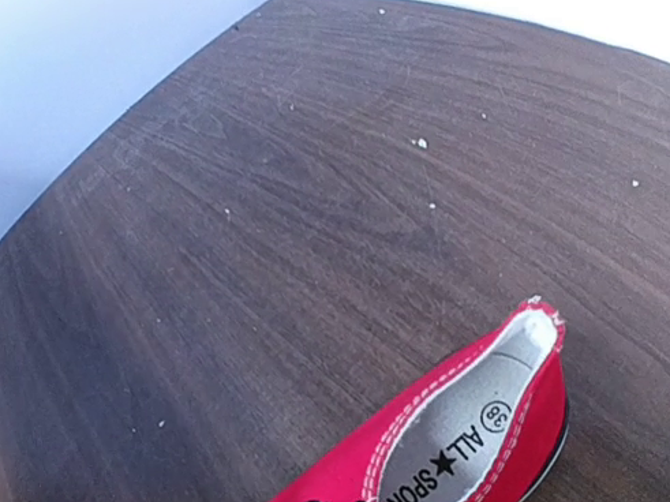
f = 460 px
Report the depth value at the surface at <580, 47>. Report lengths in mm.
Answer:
~308 mm.
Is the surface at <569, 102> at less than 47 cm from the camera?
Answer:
Yes.
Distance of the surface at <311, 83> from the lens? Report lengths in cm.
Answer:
~38.3 cm.
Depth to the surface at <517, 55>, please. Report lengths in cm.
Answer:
~32.2 cm.
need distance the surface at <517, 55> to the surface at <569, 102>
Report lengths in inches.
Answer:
~2.8 in.
